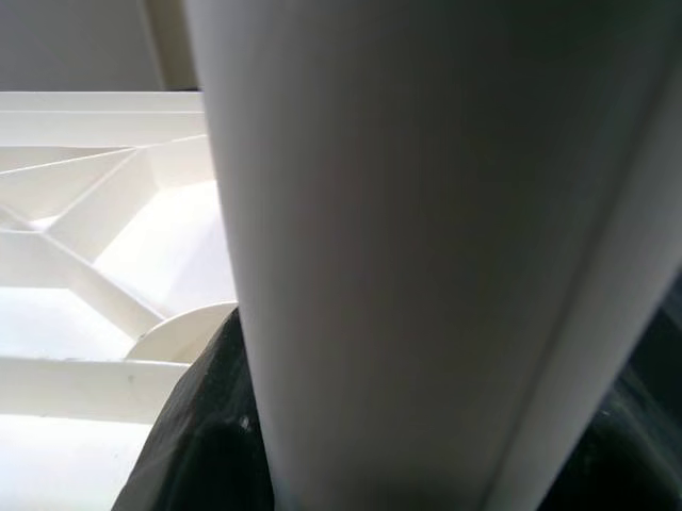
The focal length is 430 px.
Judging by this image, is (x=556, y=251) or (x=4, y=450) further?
(x=4, y=450)

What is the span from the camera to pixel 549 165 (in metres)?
0.046

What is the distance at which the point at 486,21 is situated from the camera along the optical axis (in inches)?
1.58

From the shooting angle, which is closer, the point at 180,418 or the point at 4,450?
the point at 180,418

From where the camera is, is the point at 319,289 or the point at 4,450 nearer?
the point at 319,289

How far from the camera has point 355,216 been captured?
5.0 centimetres

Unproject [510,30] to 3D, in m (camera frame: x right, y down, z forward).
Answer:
(0.016, -0.021, 0.040)

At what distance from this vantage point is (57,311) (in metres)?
0.183

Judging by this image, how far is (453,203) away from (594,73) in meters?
0.019

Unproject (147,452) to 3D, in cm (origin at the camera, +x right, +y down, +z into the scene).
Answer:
(-2.7, 2.8, 5.9)

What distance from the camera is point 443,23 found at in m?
0.041

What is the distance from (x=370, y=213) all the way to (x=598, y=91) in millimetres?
27

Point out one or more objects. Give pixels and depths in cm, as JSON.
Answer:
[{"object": "leg", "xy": [427, 257], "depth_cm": 5.0}]

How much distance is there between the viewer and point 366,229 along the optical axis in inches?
1.97

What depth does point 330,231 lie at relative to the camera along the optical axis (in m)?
0.051

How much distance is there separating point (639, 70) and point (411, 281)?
0.108ft

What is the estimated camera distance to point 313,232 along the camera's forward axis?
0.052 metres

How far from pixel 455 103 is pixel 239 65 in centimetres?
2.5
